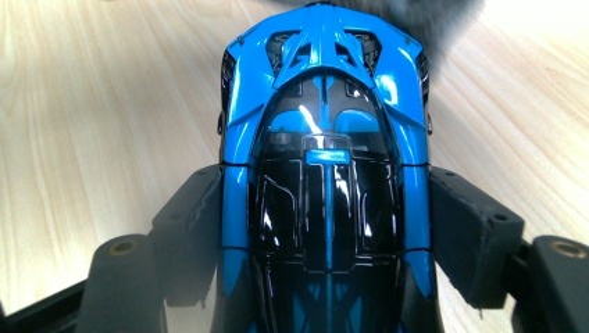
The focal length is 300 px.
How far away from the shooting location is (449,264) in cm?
7.6

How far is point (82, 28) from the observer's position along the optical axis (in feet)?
0.857

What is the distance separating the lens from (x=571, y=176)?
0.577 feet

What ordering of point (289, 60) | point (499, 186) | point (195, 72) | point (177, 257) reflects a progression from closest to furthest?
point (177, 257)
point (289, 60)
point (499, 186)
point (195, 72)

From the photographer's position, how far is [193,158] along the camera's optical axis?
19.8cm

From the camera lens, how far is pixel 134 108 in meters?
0.220

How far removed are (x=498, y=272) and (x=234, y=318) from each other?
0.202 ft

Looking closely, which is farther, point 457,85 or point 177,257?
point 457,85

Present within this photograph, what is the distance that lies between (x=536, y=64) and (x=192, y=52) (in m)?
0.255

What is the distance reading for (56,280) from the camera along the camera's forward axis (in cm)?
17.1

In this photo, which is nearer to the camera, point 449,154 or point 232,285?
point 232,285

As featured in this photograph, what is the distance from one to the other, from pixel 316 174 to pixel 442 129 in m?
0.150

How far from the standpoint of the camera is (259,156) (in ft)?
0.266

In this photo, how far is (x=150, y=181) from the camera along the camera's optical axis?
7.63 inches

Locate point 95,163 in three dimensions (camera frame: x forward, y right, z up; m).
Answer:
(0.202, -0.134, 0.002)

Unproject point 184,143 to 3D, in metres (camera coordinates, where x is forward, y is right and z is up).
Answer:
(0.204, -0.074, 0.015)

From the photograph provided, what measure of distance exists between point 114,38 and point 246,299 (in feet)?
0.875
